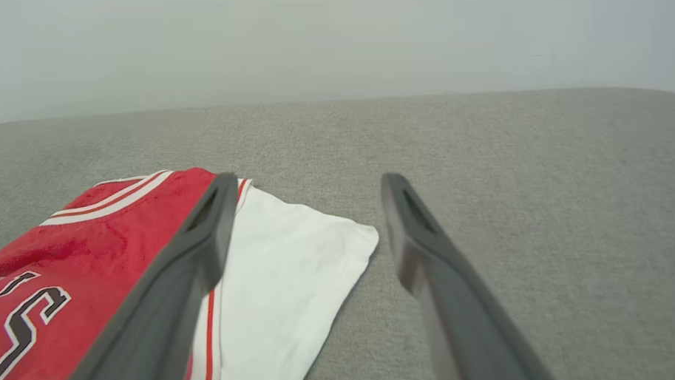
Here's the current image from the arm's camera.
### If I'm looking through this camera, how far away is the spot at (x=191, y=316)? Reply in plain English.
The distance from the camera to the spot at (x=191, y=316) is 72 mm.

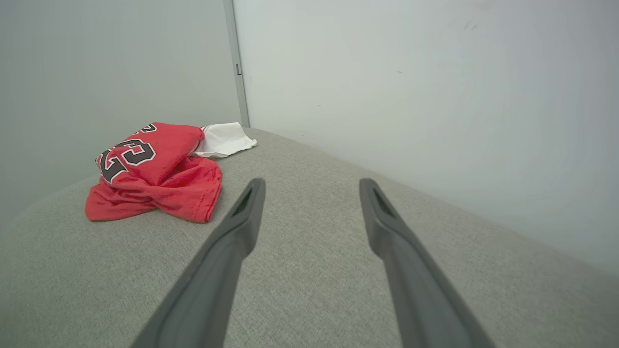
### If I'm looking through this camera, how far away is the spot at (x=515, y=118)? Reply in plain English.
The distance from the camera to the spot at (x=515, y=118) is 394 mm.

